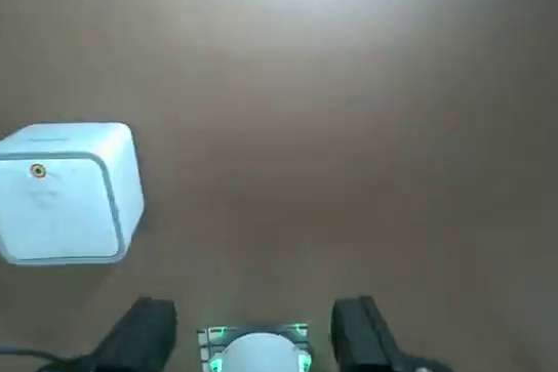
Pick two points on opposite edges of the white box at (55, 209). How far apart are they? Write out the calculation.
Physical size ≈ 17.4 cm
Opposite edges: (53, 124), (57, 264)
Size in the image = √((57 − 53)² + (264 − 124)²) = 140 px
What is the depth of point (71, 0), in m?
0.456
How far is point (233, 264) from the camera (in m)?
0.644
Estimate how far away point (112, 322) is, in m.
0.687
